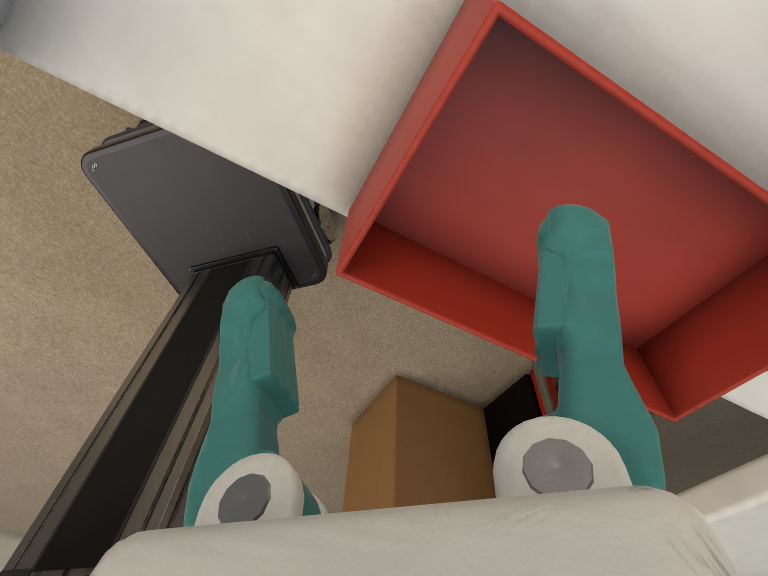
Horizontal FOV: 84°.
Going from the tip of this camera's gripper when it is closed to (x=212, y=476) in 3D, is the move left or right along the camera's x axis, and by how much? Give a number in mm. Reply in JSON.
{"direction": "left", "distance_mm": 38}

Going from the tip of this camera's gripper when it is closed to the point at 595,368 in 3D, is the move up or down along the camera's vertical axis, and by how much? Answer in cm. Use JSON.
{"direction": "down", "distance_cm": 1.8}

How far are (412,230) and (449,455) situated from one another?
4.292 ft

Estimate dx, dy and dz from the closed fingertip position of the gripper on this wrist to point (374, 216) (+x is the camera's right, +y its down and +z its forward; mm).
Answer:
(-12, -40, 138)

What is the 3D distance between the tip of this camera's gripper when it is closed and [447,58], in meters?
0.17

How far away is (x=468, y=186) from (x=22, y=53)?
331 mm

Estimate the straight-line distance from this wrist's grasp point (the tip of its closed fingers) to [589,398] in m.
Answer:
0.07

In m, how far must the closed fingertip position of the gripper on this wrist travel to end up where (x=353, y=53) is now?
0.22

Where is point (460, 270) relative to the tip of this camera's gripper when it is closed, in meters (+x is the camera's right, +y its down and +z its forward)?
(0.062, -0.011, 0.253)

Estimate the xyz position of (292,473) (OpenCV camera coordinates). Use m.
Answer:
(-0.016, 0.032, 0.072)

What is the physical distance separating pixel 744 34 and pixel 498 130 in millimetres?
158

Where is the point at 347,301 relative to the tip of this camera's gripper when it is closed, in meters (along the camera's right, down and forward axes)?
(-0.128, 0.050, 1.290)

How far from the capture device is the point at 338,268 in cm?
28.9

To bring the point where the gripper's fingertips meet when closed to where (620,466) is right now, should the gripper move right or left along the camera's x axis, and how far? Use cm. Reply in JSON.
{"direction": "right", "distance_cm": 2.6}

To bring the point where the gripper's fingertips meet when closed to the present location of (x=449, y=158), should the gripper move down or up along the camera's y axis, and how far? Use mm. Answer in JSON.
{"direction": "up", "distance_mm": 95}

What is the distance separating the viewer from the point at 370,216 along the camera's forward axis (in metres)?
0.26

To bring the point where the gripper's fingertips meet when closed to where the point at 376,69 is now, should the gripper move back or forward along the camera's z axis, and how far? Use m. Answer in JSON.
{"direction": "forward", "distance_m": 0.167}

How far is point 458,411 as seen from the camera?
1.66 m

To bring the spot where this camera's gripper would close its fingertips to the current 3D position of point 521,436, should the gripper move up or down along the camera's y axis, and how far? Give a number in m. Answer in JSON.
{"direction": "down", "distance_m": 0.027}

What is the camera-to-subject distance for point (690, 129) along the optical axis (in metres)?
0.31
